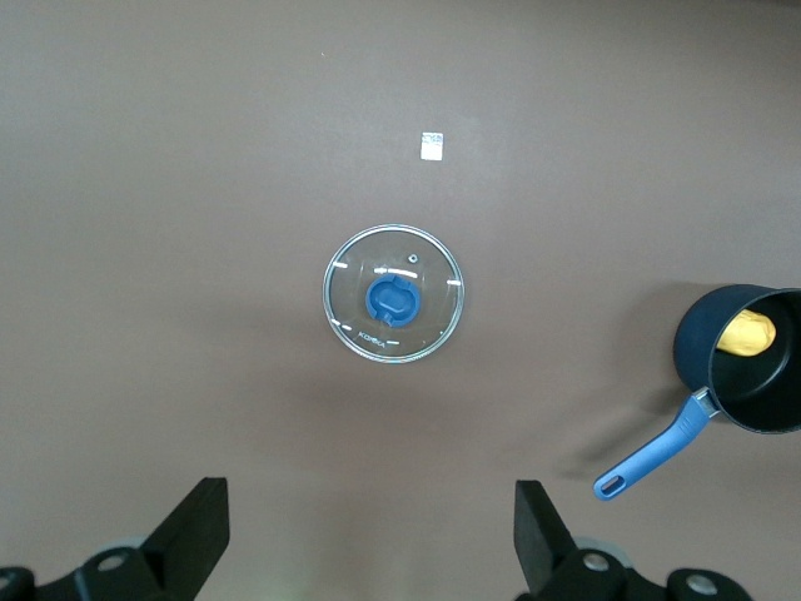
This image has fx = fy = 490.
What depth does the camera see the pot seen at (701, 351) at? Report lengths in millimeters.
Approximately 558 mm.
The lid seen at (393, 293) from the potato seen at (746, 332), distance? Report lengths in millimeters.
Approximately 417 mm.
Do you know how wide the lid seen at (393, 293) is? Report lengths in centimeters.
Approximately 17.1 cm.
